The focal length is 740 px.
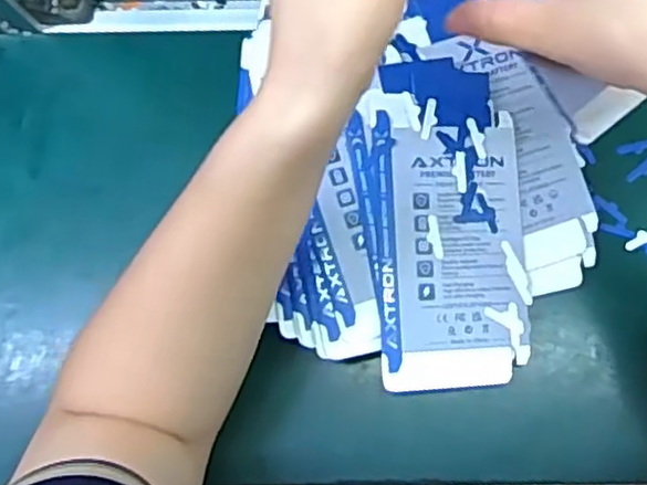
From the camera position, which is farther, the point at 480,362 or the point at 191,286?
the point at 480,362

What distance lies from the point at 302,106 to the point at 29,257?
0.276 m

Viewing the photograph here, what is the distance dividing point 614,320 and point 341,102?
0.764 feet

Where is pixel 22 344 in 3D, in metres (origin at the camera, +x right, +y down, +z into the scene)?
(-0.181, 0.063, 0.495)

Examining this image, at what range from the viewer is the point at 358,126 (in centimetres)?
44.3

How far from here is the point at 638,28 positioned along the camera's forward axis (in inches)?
9.83

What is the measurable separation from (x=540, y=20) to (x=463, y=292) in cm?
18.3

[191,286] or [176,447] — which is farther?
[176,447]

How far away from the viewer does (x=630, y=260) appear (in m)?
0.431

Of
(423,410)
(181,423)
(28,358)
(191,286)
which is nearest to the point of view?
(191,286)

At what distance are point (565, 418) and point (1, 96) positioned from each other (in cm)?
42.1

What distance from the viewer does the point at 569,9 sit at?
27.4 centimetres

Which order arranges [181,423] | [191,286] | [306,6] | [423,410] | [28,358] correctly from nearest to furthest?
[306,6]
[191,286]
[181,423]
[423,410]
[28,358]

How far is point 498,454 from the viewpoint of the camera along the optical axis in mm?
428

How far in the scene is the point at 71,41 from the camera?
0.548 metres

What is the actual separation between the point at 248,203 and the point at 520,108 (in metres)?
0.204

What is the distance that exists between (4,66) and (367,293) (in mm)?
298

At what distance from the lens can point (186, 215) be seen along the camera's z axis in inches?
13.64

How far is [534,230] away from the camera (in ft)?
1.431

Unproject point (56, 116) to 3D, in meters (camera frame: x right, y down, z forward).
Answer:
(-0.173, -0.084, 0.533)

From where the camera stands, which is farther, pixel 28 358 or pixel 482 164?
pixel 28 358

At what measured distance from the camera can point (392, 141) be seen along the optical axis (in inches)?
17.33

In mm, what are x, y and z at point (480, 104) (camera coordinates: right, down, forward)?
(98, -85, 445)
